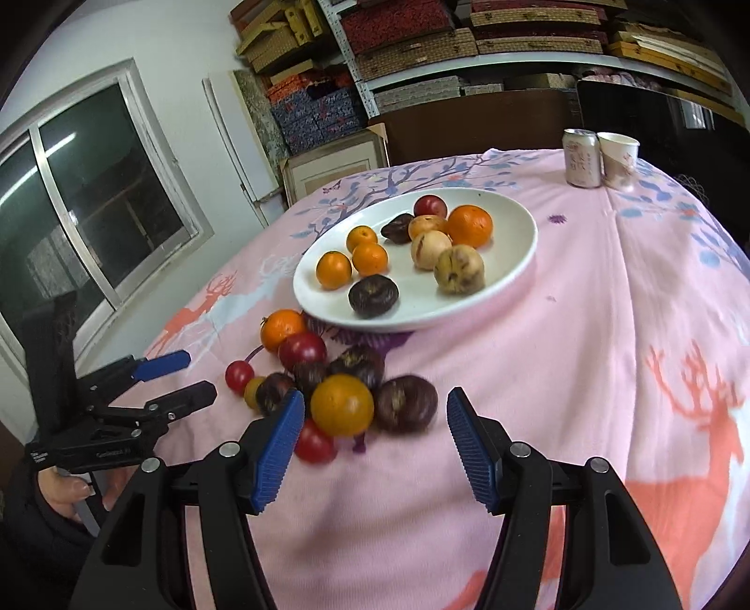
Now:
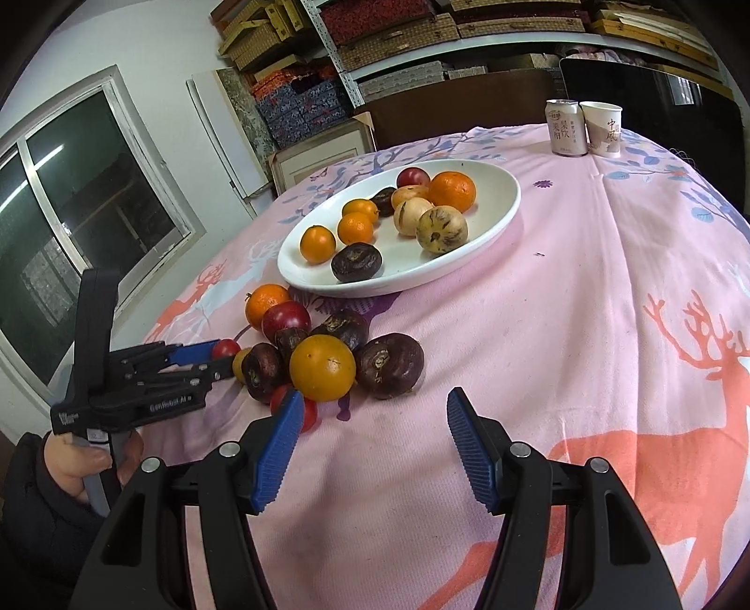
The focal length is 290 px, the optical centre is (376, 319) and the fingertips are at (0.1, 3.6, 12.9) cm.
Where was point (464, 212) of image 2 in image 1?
[480, 247]
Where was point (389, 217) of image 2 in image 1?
[405, 245]
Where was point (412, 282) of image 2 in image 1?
[428, 323]
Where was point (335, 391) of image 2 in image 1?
[353, 429]
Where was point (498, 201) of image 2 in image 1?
[515, 242]
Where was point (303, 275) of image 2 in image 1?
[318, 301]
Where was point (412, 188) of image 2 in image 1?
[430, 218]
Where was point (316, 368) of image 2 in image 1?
[337, 408]
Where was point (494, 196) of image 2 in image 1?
[511, 236]
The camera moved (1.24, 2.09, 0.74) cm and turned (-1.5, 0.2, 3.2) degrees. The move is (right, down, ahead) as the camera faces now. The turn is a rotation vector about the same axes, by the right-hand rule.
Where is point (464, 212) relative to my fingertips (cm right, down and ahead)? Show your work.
Same point in image 1: (480, 247)
Lens distortion: too large to triangulate
Depth ≈ 27.1 cm
Right of the camera ≈ 8.9 cm
Down from the camera ≈ -11.0 cm
From the fingertips = (right, down, depth) - fingertips = (8.9, -11.0, 27.1) - (0.1, 3.6, 12.9) = (8.8, -14.6, 14.2) cm
Between the fingers? no
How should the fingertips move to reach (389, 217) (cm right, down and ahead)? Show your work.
Same point in image 1: (405, 245)
Lens distortion: too large to triangulate
Depth ≈ 31.8 cm
Right of the camera ≈ 1.5 cm
Down from the camera ≈ -11.8 cm
From the fingertips = (right, down, depth) - fingertips = (1.5, -11.8, 31.8) - (0.1, 3.6, 12.9) = (1.4, -15.4, 18.9) cm
Between the fingers? no
